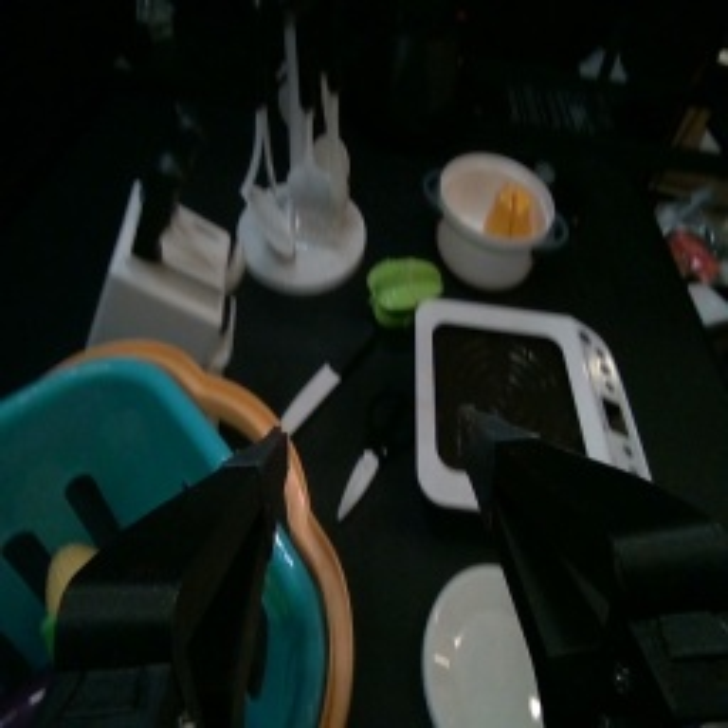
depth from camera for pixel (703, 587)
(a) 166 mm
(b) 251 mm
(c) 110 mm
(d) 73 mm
(d) 73 mm
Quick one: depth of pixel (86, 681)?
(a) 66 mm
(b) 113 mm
(a) 66 mm
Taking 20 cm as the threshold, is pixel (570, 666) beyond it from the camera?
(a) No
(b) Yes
(a) No
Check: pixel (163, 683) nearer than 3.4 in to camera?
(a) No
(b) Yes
(b) Yes
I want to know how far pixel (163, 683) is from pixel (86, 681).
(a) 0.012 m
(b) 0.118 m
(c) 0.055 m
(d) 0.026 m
(a) 0.012 m
